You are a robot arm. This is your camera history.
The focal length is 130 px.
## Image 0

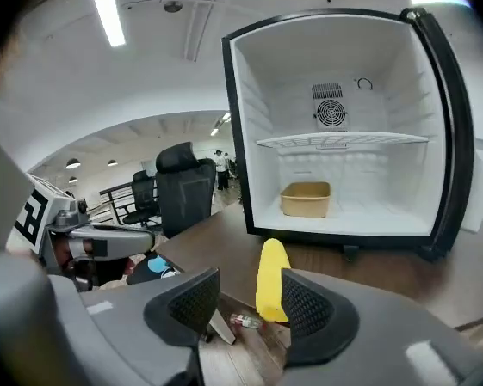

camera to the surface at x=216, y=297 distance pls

9.4 centimetres

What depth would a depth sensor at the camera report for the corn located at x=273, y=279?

14.7 centimetres

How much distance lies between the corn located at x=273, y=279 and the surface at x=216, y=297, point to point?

8.6 centimetres

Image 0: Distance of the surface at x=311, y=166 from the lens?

37.7 centimetres

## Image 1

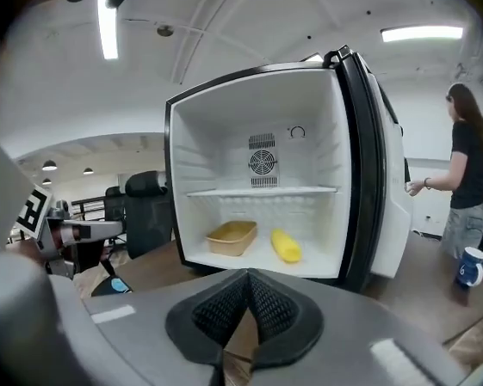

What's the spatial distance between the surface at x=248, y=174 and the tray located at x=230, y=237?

23.1 centimetres

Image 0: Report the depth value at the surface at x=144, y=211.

211.5 centimetres

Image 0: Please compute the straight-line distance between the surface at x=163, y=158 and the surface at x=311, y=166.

90.2 centimetres

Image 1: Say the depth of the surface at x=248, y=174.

45.9 centimetres

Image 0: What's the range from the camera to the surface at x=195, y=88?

236.4 centimetres

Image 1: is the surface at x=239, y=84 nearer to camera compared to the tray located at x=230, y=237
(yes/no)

yes

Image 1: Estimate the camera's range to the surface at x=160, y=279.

29.5 centimetres

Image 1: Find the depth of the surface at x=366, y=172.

15.3 centimetres

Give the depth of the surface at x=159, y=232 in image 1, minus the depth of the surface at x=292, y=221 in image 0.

53.7 centimetres

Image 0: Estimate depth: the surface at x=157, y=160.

85.3 centimetres

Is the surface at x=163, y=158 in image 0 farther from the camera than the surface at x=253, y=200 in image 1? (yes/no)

yes

